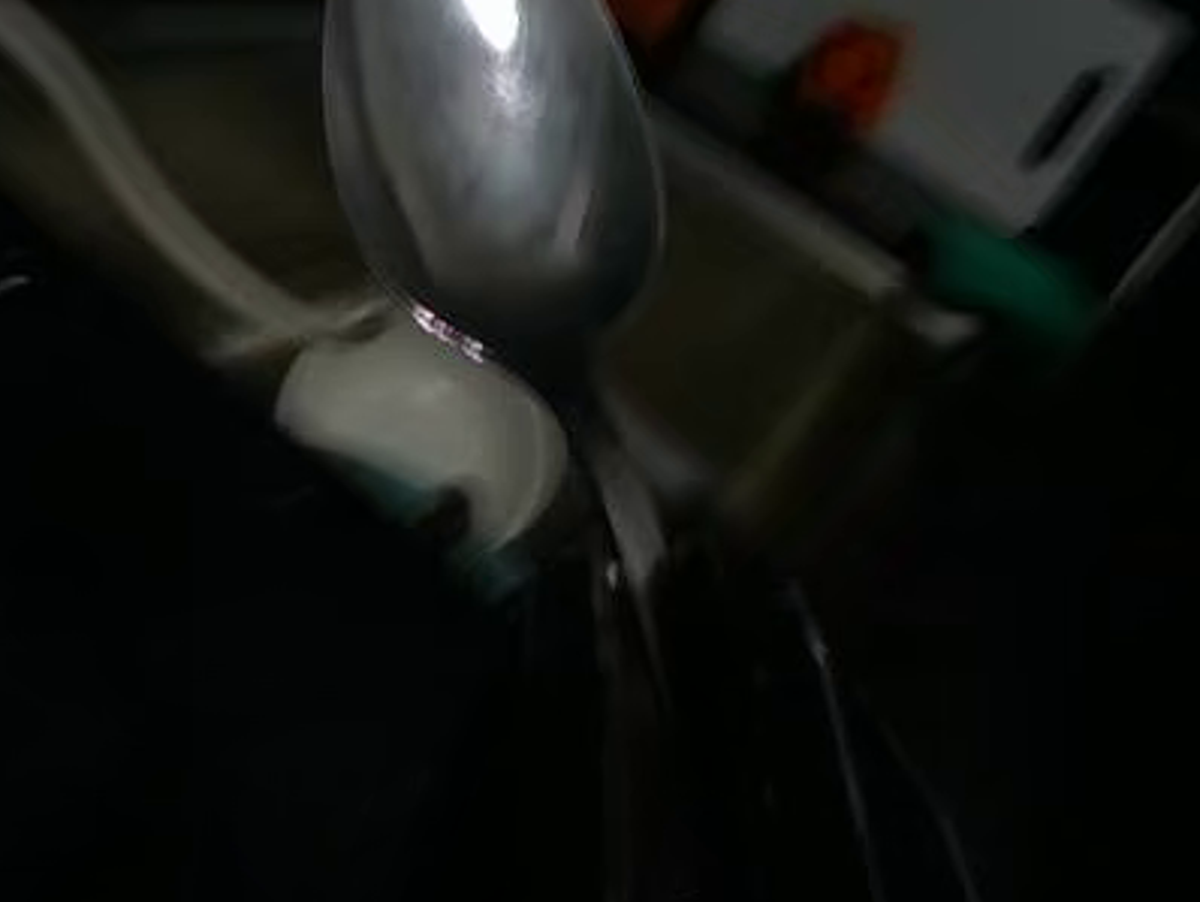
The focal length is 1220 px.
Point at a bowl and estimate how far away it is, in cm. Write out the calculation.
Location: (423, 423)
Opposite edges: (304, 350), (556, 491)
Span in pixels = √((556 - 304)² + (491 - 350)²) = 289 px
True span ≈ 14.6 cm
Depth = focal length × true span / span in pixels = 1220 × 14.6 / 289 = 61.6 cm
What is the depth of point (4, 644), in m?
0.216
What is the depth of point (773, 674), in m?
0.083
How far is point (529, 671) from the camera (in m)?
0.087
